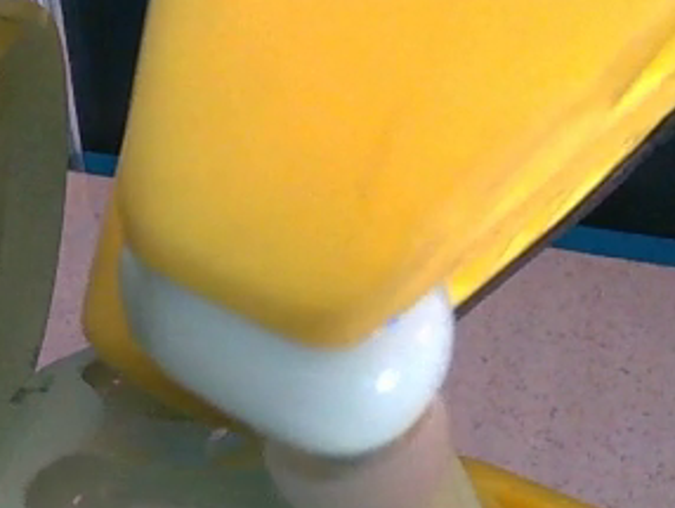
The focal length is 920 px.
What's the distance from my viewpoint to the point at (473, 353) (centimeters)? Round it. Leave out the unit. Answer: 58
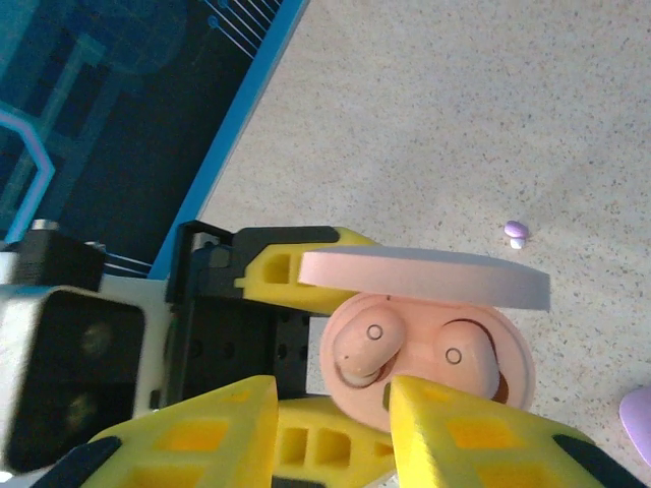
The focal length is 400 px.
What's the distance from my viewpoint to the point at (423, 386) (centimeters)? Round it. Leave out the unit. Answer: 8
